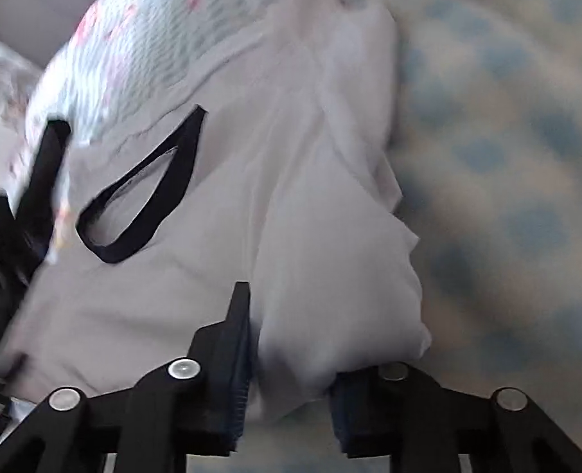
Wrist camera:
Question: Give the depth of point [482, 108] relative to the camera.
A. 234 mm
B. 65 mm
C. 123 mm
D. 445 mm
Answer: C

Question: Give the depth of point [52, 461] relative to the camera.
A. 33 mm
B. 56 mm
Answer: B

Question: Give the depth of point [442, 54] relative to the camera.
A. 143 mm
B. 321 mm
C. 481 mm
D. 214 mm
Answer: A

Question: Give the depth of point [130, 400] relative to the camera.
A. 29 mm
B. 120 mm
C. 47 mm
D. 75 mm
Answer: D

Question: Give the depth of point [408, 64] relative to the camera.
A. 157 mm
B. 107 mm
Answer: A

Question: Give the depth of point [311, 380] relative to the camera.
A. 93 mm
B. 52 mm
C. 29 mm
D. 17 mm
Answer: A

